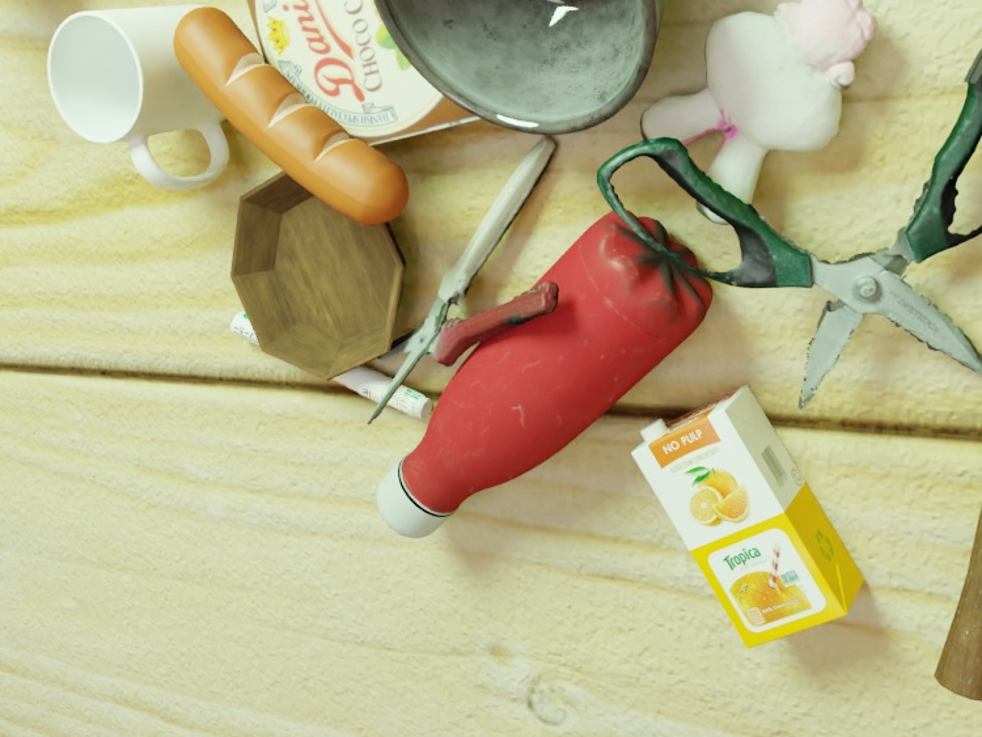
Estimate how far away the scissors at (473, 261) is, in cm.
65.1
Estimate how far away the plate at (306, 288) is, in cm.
71.9
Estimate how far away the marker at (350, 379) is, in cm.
74.5
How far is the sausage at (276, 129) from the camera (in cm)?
64.9
